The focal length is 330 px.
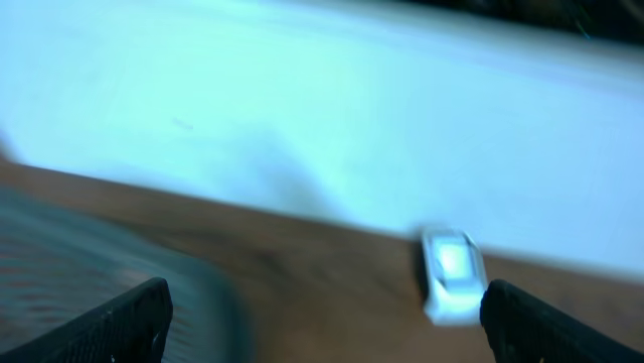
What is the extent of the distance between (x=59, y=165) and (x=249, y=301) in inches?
17.88

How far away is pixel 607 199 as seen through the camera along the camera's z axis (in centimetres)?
49.7

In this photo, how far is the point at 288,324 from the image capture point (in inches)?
18.80

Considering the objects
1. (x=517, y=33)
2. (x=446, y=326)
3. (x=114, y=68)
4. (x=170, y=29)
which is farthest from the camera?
(x=446, y=326)

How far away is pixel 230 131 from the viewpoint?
50.1 cm

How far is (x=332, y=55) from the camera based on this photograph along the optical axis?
39.8 cm

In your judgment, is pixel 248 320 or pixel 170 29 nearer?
pixel 170 29

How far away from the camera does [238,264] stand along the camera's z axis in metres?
0.531

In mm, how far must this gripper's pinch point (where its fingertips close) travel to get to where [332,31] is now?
354

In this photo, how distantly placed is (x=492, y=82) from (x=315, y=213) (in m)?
0.355

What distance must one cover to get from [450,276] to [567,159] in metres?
0.234

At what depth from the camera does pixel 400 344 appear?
0.478 metres

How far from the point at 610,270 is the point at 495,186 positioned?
346 mm

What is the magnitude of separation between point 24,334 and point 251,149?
14.13 inches

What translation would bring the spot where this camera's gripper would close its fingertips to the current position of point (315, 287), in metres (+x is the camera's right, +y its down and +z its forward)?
(-0.014, 0.135, 0.426)

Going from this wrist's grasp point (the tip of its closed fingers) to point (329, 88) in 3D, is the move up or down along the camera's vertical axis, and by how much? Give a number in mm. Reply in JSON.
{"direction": "up", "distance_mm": 156}

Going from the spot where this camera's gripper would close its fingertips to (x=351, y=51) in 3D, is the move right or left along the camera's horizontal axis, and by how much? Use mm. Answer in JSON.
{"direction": "right", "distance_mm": 34}

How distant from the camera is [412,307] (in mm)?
519

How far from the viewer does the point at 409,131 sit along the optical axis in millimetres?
455

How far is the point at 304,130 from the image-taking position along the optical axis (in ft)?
1.581

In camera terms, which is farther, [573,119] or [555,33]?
[573,119]

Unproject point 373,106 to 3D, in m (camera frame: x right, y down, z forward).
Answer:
(0.066, -0.101, 0.438)

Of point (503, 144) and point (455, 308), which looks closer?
point (503, 144)

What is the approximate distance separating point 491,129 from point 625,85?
147 mm

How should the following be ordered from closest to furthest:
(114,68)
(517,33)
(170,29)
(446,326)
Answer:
(517,33) → (170,29) → (114,68) → (446,326)

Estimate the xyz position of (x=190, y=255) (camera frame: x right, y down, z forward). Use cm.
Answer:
(-21.8, 12.0, 53.0)

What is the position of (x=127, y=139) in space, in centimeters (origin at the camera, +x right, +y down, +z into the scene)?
(-32.9, -7.1, 54.1)
